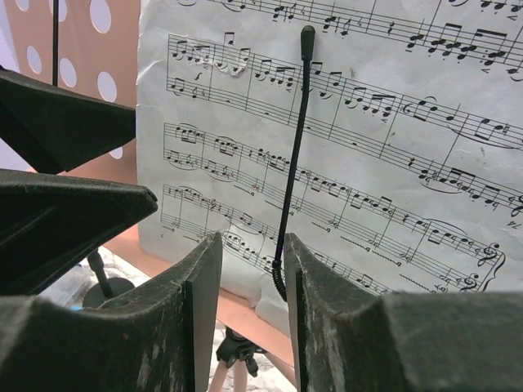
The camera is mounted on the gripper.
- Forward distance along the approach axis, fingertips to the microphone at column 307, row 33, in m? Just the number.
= 0.060
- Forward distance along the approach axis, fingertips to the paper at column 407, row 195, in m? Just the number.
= 0.014
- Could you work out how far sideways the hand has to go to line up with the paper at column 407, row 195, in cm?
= right: 7.2
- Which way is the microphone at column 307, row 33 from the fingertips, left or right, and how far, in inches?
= right: 1.0
